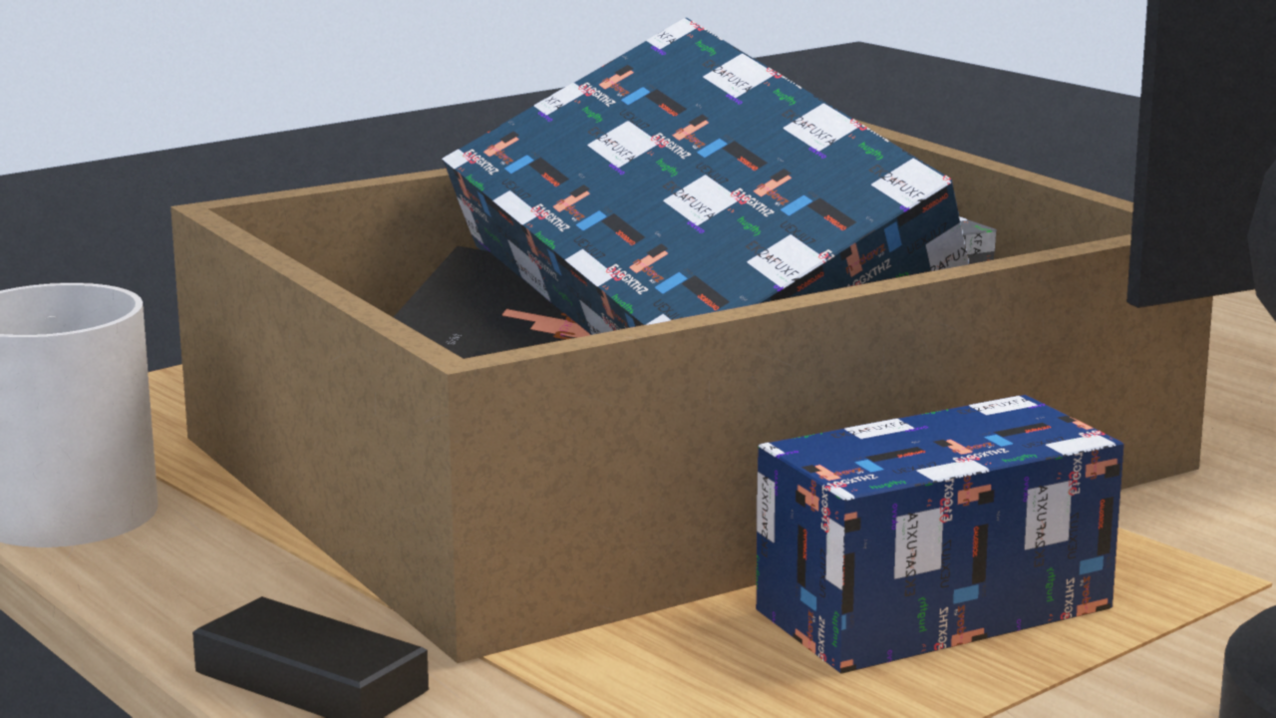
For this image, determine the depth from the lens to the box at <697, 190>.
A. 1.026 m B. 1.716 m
A

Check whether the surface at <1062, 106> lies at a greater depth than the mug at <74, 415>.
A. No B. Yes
B

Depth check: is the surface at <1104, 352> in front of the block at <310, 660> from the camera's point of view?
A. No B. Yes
A

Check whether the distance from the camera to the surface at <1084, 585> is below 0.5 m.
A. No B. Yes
A

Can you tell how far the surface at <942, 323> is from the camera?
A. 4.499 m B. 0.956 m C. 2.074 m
B

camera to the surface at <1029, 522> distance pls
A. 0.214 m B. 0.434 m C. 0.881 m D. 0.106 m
C

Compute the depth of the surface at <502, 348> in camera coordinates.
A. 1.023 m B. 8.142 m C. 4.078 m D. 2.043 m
A

